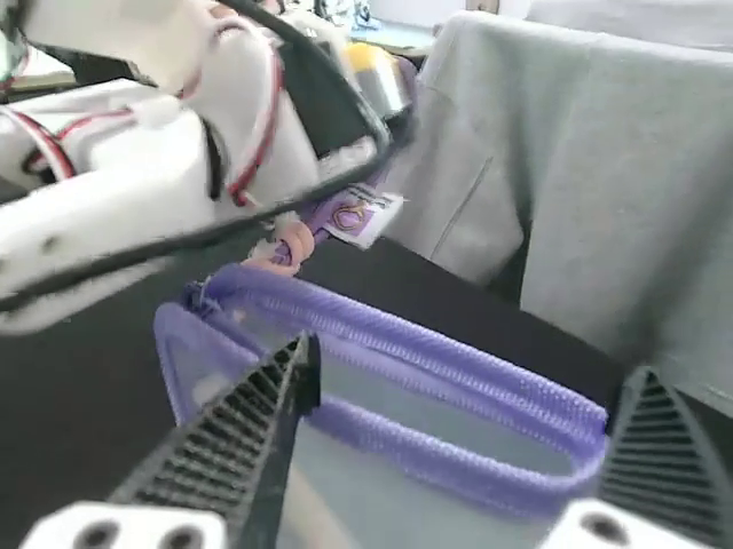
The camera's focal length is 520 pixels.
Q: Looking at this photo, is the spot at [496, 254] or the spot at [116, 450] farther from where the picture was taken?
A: The more distant is the spot at [496, 254].
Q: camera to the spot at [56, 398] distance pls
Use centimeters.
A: Somewhere near 34.6 centimeters.
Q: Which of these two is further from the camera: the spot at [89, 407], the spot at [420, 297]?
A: I'd go with the spot at [420, 297].
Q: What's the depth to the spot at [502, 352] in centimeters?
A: Close to 41.0 centimeters.
